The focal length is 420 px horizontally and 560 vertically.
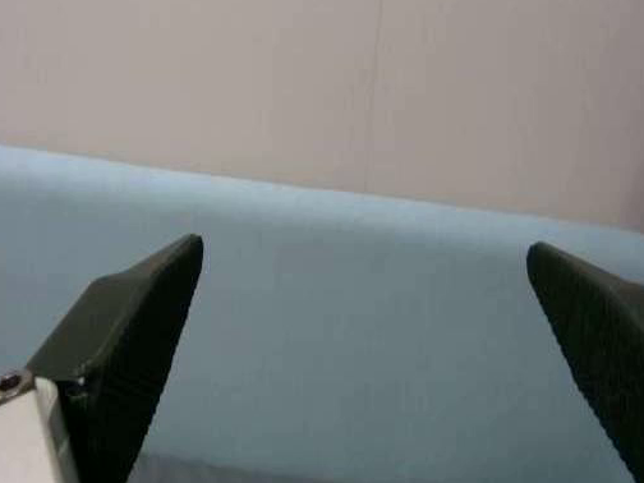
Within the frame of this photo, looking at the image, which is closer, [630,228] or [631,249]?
[631,249]

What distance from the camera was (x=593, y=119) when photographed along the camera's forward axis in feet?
2.505

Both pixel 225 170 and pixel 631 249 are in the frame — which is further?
pixel 225 170

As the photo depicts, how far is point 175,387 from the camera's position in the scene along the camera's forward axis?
0.738m

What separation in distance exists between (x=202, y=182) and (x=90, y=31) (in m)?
0.327

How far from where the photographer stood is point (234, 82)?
789mm

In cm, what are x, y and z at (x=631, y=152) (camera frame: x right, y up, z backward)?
(59.4, 12.7, -76.9)

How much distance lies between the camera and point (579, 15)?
2.415 feet

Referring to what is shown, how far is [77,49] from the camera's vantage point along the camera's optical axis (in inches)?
31.20

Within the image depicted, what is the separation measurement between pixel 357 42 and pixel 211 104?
0.290 m

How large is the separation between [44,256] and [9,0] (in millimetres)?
374

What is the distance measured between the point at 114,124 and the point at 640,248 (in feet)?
3.150

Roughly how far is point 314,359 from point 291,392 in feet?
0.208

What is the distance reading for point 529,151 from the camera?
78.0 centimetres

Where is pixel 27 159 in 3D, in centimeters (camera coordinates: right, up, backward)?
(-53.0, 11.1, -74.6)

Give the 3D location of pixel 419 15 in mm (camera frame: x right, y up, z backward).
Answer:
(179, 309, -754)

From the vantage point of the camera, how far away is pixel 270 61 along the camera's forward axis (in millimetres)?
780

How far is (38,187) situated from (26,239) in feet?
0.251

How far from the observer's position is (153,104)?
80.3cm

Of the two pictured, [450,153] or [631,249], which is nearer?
[631,249]

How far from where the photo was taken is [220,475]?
0.726 meters
